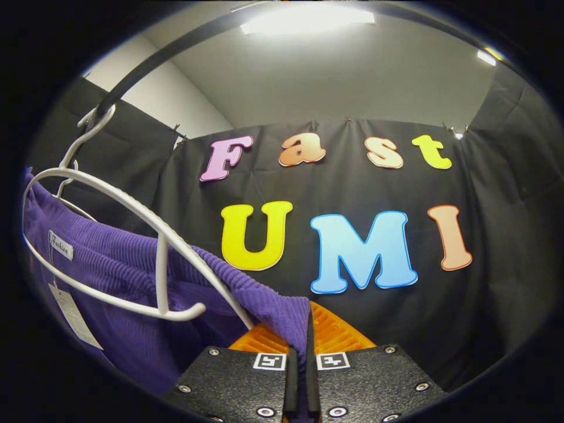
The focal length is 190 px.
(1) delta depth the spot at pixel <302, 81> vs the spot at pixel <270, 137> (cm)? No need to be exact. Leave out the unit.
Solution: 77
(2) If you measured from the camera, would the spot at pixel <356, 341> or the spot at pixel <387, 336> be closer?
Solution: spot at pixel <356, 341>
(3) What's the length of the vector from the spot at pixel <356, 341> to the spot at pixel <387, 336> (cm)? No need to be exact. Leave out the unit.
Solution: 53
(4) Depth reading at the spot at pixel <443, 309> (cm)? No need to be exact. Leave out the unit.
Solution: 34
